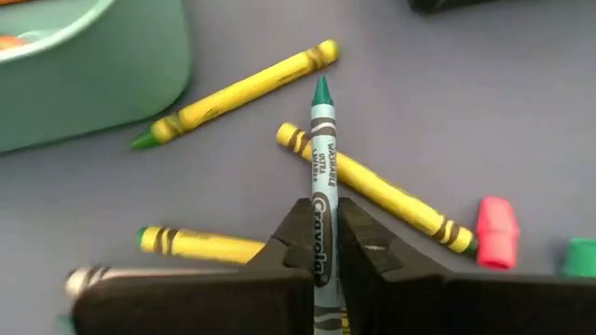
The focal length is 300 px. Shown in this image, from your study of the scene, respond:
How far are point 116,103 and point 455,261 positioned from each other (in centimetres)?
12.7

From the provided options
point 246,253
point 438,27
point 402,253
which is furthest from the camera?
point 438,27

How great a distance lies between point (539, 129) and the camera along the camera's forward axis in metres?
0.117

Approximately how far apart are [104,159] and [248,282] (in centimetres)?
11.2

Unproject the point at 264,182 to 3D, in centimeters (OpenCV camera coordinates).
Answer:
(-1.2, 0.6, 11.6)

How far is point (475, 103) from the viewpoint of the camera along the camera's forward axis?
12.0 cm

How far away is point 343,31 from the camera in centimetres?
13.0

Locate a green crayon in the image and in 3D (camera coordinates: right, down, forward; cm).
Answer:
(321, 172), at (0.8, 0.2, 10.1)

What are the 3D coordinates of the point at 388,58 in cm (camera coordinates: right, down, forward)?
(3.9, -4.6, 12.6)

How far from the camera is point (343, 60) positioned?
0.127 meters

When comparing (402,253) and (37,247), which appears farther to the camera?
(37,247)

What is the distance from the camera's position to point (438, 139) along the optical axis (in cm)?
11.7

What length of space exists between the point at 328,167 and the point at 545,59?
0.341 feet

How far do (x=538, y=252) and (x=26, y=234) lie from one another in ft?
0.619

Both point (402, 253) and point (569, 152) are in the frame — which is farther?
point (569, 152)

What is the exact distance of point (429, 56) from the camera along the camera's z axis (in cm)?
12.6

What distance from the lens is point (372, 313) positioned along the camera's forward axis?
0.221 ft

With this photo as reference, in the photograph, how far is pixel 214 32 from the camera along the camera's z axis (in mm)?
133
